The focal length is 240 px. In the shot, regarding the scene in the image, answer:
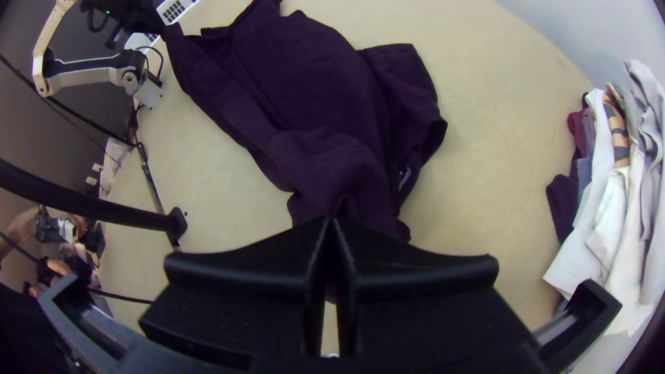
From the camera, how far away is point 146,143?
40.2 cm

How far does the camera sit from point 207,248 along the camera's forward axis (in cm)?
29.9

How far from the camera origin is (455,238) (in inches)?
9.44

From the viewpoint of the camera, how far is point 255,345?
27 millimetres

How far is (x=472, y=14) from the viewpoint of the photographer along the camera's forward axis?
0.34 metres

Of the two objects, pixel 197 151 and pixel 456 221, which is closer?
pixel 456 221

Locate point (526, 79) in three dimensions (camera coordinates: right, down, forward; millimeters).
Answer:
(316, -129, 276)

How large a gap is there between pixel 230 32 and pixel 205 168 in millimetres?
278

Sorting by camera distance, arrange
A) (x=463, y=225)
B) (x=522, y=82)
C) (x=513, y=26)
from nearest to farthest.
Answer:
1. (x=463, y=225)
2. (x=522, y=82)
3. (x=513, y=26)

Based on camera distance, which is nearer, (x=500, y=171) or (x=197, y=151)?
(x=500, y=171)

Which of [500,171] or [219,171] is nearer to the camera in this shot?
[500,171]

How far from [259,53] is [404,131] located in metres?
0.26

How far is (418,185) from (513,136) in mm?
161

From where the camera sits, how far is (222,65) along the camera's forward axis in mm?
367

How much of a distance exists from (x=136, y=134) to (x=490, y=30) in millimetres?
787

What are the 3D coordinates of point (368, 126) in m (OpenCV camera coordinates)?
(0.041, -0.037, 0.271)

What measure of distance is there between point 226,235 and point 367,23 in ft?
1.35

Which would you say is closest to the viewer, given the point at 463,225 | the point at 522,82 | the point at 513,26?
the point at 463,225

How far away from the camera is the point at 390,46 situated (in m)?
0.32

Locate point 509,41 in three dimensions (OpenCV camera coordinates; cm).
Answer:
(31.9, -21.2, 30.3)

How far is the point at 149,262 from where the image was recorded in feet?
1.03

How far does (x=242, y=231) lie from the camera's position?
0.30 metres

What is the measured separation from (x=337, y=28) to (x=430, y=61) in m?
0.17
